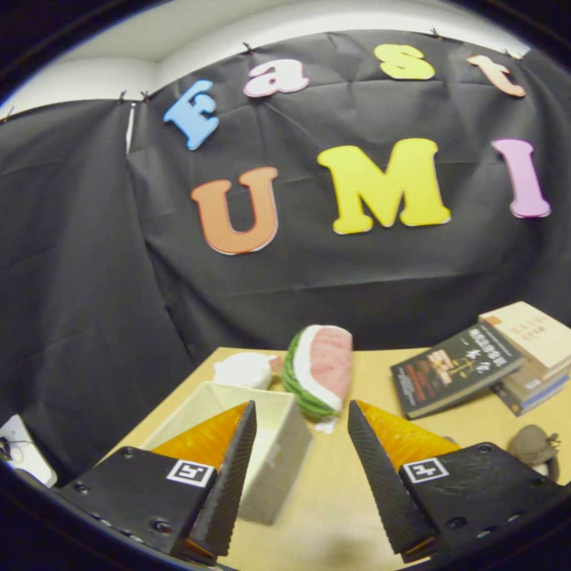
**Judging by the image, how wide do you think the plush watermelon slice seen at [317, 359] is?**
Something like 14.7 centimeters.

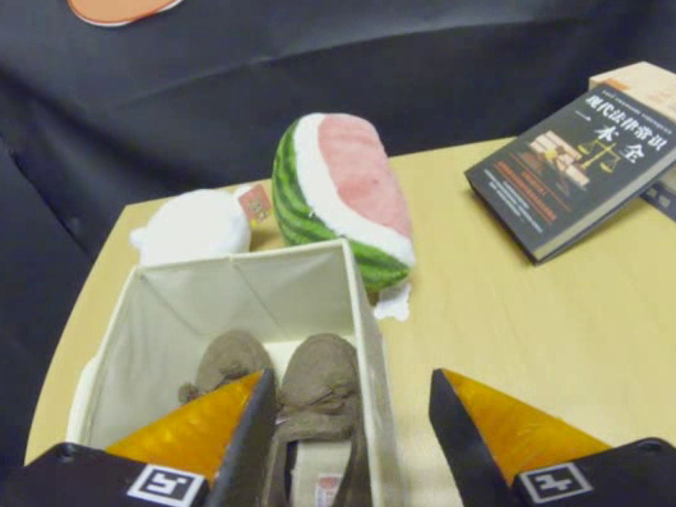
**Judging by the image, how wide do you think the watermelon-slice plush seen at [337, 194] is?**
Something like 14.4 centimeters.

